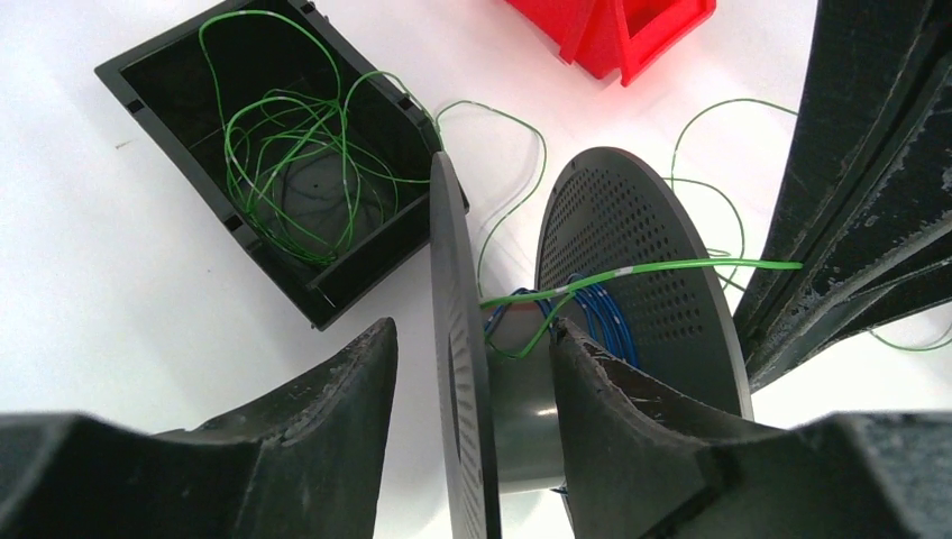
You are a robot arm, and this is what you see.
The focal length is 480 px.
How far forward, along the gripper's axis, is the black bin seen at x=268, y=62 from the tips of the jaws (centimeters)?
About 23.4 centimeters, forward only.
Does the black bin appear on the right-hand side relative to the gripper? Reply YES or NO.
NO
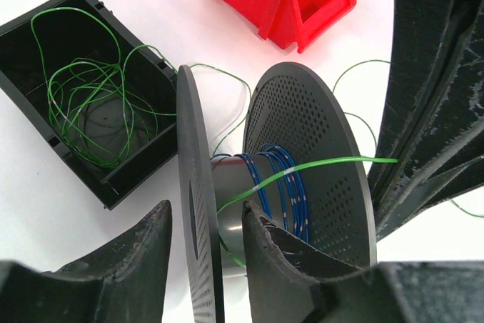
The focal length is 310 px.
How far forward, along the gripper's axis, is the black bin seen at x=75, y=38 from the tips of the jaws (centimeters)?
About 23.2 centimeters, forward only.
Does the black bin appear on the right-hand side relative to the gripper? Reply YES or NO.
NO
